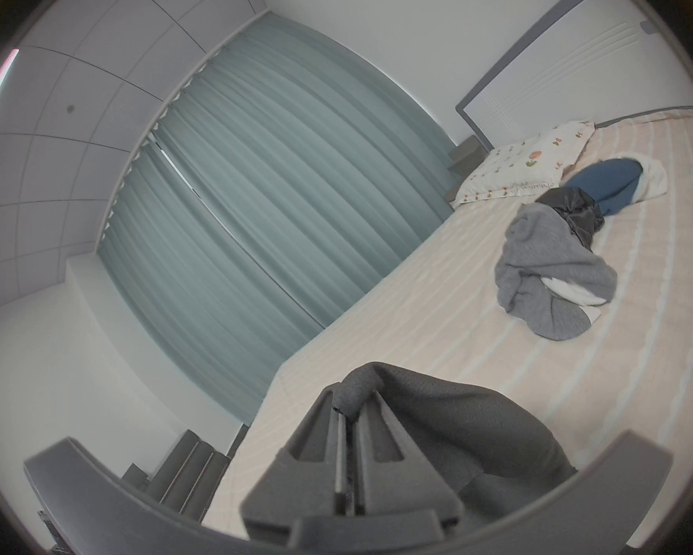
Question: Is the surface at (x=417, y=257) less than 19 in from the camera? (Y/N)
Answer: N

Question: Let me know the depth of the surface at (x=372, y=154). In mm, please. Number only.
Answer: 1269

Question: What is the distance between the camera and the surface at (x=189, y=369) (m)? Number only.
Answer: 1.694

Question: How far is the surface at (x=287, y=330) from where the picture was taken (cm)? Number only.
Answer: 155.5

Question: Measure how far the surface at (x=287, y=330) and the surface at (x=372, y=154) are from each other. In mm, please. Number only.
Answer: 1469

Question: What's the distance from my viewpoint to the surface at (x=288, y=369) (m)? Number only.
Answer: 1.076

